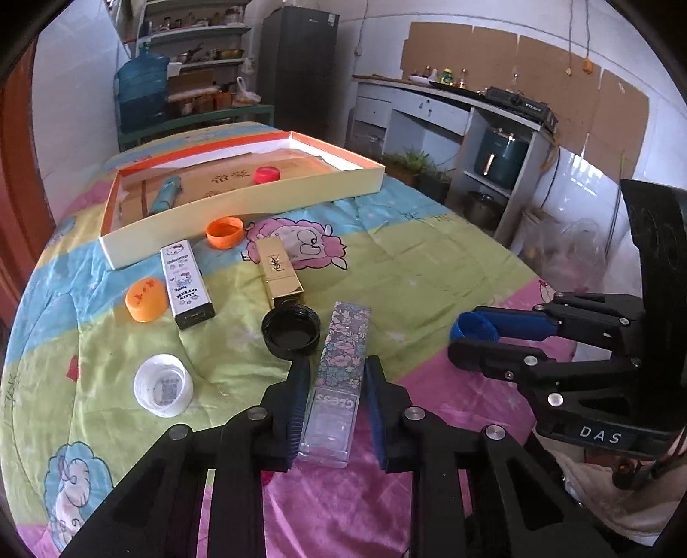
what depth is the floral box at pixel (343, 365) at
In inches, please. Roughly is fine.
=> 4 in, roughly.
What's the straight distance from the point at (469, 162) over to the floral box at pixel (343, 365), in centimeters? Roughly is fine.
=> The distance is about 138 cm.
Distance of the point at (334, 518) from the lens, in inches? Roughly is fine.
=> It's about 3 in away.
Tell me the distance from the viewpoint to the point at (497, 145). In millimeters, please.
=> Around 959 mm.
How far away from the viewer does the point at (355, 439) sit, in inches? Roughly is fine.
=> Around 4 in.
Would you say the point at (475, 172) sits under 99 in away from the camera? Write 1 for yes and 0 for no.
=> 1
